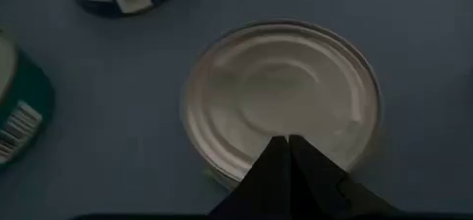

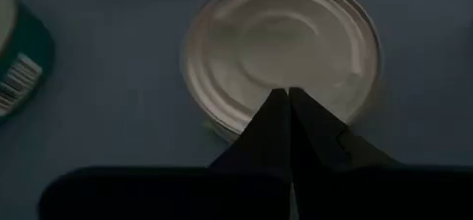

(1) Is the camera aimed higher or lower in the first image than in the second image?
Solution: Higher
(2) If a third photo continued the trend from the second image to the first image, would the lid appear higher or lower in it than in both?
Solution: Lower
